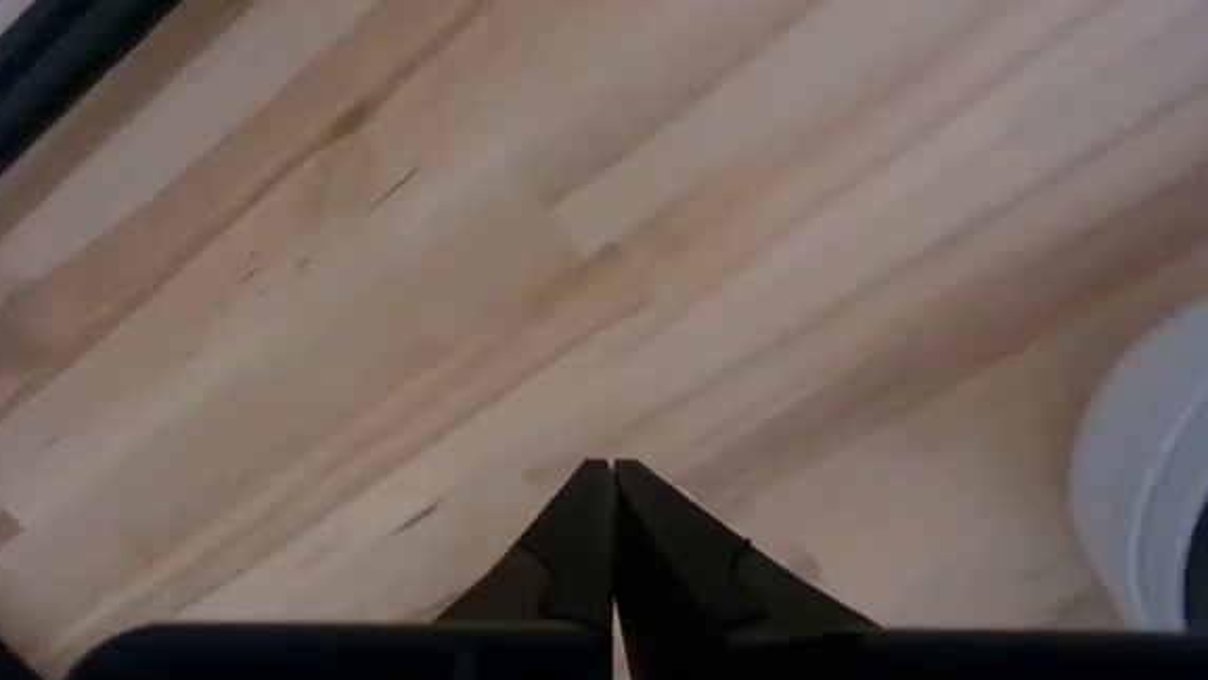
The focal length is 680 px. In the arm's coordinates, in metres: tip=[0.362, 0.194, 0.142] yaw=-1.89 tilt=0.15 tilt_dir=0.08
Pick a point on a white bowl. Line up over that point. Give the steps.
White bowl: pixel (1148, 463)
Going straight down, the gripper lands at: (612, 351)
Offset right in the image ≈ 0.154 m
Offset up in the image ≈ -0.022 m
Image right, in the arm's axes = (cos(yaw), sin(yaw)) = (cos(-1.89), sin(-1.89)) = (-0.314, -0.949)
Image up, in the arm's axes = (-sin(yaw), cos(yaw)) = (0.949, -0.314)
Move = offset right × image right + offset up × image up = 0.154 × (-0.314, -0.949) + (-0.022) × (0.949, -0.314) = (-0.069, -0.139) m
New position = tip + move = (0.362, 0.194) + (-0.069, -0.139) = (0.293, 0.055) m
Distance to move = √((-0.069)² + (-0.139)²) = 0.155 m
Already lined up (within 0.02 m)? 0.155 ≥ 0.02, so no
